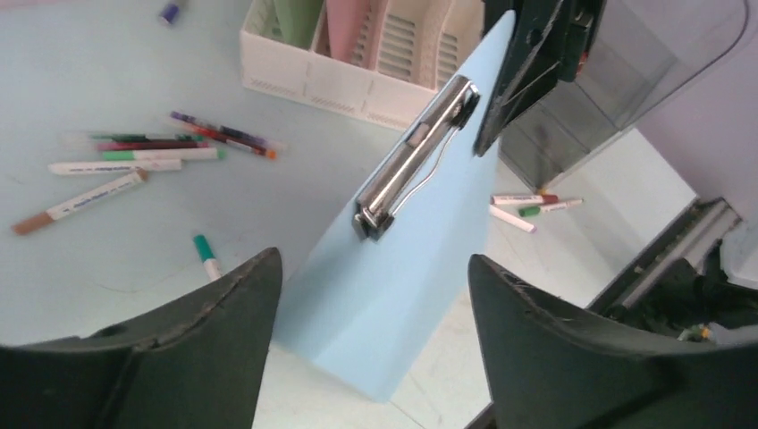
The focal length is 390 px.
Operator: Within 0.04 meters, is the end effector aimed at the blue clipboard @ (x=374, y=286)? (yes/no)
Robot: No.
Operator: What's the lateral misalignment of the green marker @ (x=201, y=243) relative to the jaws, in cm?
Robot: 19.0 centimeters left, roughly.
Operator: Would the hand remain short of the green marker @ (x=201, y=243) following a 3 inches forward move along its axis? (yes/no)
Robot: Yes.
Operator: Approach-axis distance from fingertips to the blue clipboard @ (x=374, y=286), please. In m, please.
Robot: Something like 0.032 meters.
